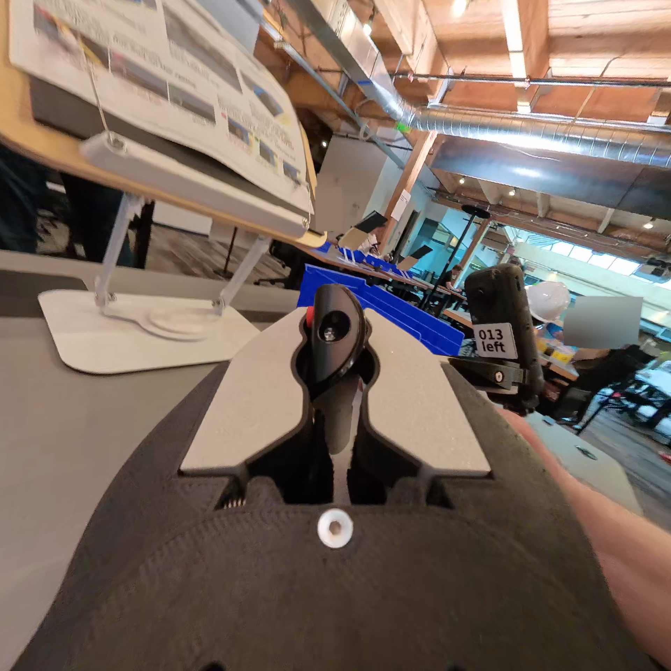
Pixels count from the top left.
depth to pixel x=254, y=176	1.0 ft.
depth of pixel x=26, y=584	0.4 ft.
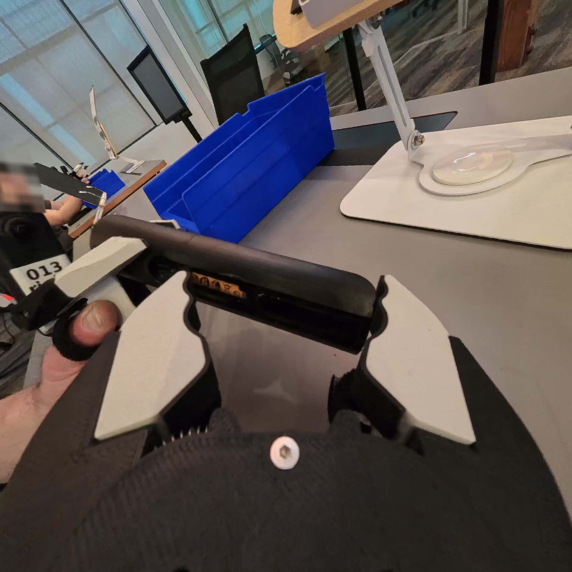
depth to pixel x=432, y=327	0.3 ft.
depth of pixel x=86, y=212	5.5 ft.
